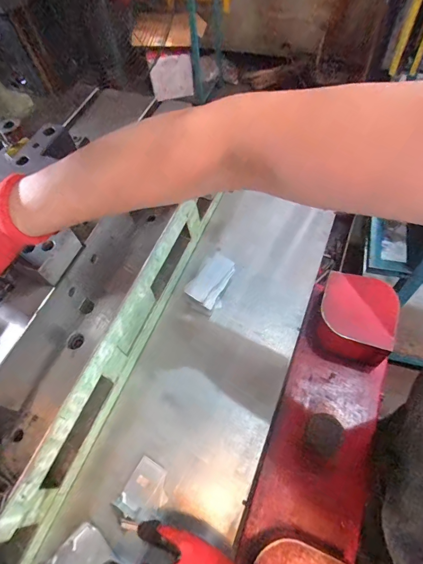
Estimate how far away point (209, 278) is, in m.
0.543
